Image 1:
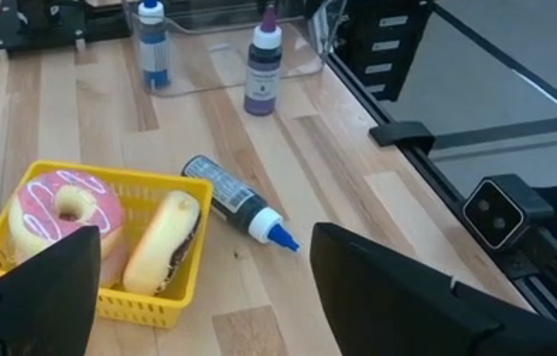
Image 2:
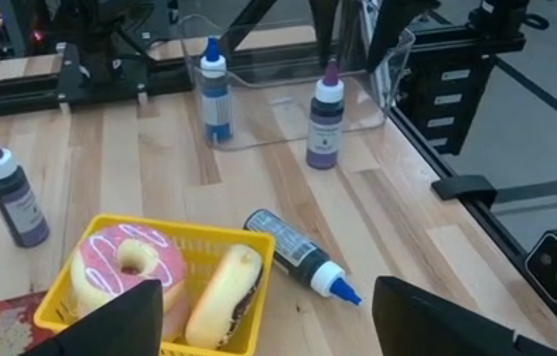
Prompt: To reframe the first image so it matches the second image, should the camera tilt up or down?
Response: up

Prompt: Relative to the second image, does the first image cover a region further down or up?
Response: down

